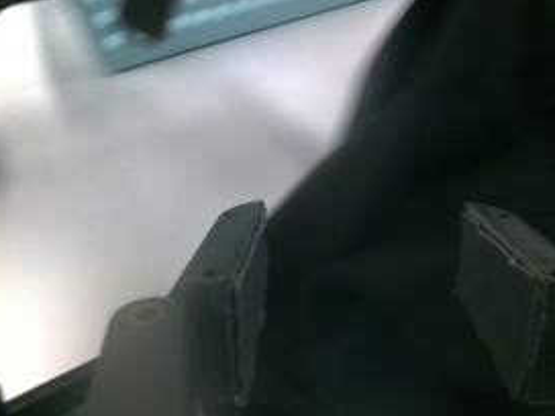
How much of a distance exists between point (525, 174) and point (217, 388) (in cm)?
18.8

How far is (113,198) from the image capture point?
9.28 inches

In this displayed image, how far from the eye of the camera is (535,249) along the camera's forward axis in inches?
3.00

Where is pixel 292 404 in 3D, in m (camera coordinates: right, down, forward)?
(0.005, 0.061, 0.137)

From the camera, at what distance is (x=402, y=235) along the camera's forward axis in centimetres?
18.6

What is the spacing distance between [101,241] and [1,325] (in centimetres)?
5.0

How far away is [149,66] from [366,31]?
159 millimetres

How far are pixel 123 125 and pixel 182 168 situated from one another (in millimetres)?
62

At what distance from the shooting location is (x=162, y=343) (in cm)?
6.3

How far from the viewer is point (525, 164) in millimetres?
205

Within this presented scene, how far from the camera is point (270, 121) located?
0.862 feet

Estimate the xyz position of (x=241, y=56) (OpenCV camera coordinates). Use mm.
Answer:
(-24, -108, 319)

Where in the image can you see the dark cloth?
(553, 117)

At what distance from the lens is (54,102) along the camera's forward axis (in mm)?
307

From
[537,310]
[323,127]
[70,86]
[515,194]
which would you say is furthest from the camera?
[70,86]

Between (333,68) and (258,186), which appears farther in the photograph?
(333,68)

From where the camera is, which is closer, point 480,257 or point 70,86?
point 480,257

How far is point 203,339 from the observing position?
7.3 centimetres
